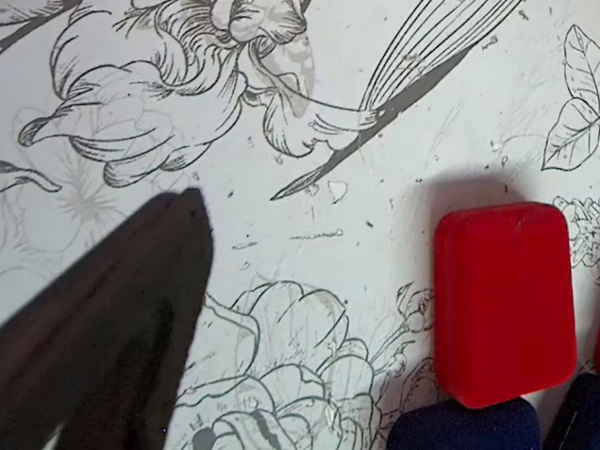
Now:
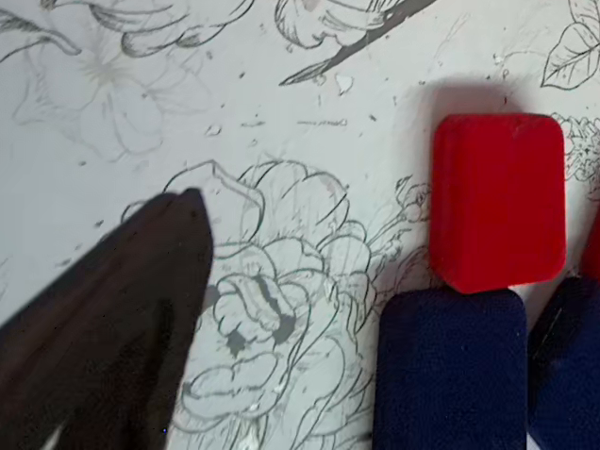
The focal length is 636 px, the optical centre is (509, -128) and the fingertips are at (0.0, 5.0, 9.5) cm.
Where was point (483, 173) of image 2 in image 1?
[486, 270]
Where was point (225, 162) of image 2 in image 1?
[216, 291]
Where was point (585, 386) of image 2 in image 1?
out of view
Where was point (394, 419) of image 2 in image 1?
out of view
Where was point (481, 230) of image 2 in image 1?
[488, 333]
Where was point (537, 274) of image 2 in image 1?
[549, 377]
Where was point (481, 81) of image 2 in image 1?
[480, 172]
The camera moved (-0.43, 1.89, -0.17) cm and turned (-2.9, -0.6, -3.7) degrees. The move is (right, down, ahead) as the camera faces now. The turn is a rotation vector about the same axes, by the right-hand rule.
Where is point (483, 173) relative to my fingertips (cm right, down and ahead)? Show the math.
In image 1: (486, 270)
Lens distortion: small
Corrected for the turn = (486, 270) rotated by (2.9, 0.6, 3.7) degrees = (469, 224)
Disparity in y = 224 - 173 = 51 px
Pixels from centre = 224 - (-128) = 352 px
Depth = (focal length * move down - pixels from centre * move ahead) / disparity = (636 * 1.89 - 352 * (-0.17)) / 51 = (1202.04 - (-59.84)) / 51 = 1261.88 / 51 = 24.7 cm
Right of the camera ~ -1.0 cm
Down from the camera ~ 10.9 cm
From the fingertips = (right, down, depth) - fingertips = (-1.0, 10.9, 24.7) - (0.0, 5.0, 9.5) = (-1.0, 5.9, 15.2) cm
If I closed now, would that point be between the fingertips? no
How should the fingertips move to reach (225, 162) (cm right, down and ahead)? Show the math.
In image 1: (216, 291)
Lens distortion: small, but non-square pixels can throw off triangulation
Estimated depth ~ 22.2 cm
Right of the camera ~ -9.9 cm
Down from the camera ~ 9.5 cm
From the fingertips = (right, down, depth) - fingertips = (-9.9, 9.5, 22.2) - (0.0, 5.0, 9.5) = (-9.9, 4.5, 12.7) cm
If I closed now, would that point be between the fingertips? no
